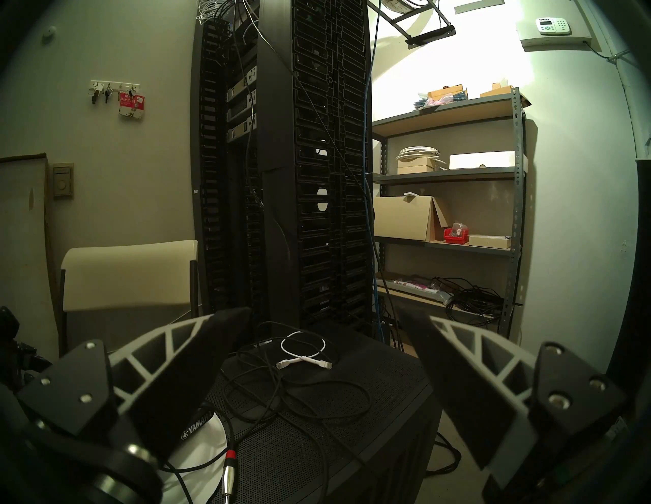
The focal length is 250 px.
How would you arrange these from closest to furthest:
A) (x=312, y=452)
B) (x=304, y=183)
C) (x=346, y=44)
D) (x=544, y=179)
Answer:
(x=312, y=452)
(x=304, y=183)
(x=346, y=44)
(x=544, y=179)

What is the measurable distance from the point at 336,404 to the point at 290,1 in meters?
0.84

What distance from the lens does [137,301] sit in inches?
29.51

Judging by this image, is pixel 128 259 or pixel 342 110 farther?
pixel 128 259

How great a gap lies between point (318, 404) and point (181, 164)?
1.16 metres

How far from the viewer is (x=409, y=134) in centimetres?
163.4

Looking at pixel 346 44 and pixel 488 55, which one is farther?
pixel 488 55

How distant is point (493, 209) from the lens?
4.409ft

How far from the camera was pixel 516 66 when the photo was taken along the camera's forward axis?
1.11 meters

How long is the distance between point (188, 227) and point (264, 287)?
48.6cm

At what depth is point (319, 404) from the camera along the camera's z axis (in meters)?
0.36

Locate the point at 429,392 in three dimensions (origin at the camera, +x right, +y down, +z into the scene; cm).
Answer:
(17.9, 24.2, 37.8)

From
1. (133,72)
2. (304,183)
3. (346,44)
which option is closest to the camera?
(304,183)

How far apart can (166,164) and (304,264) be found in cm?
89.0

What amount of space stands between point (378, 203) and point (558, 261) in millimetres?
1070

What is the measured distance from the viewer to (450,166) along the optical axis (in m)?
1.26

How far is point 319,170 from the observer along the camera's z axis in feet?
2.00

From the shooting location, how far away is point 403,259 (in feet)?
5.91

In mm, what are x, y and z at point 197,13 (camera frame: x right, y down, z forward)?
(-641, -1197, 1010)

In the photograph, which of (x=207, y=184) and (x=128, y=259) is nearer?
(x=128, y=259)

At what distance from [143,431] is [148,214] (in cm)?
121.5

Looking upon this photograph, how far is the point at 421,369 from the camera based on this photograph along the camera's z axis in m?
0.43

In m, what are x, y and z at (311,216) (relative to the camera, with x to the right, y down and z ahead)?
(-0.025, -0.075, 0.609)
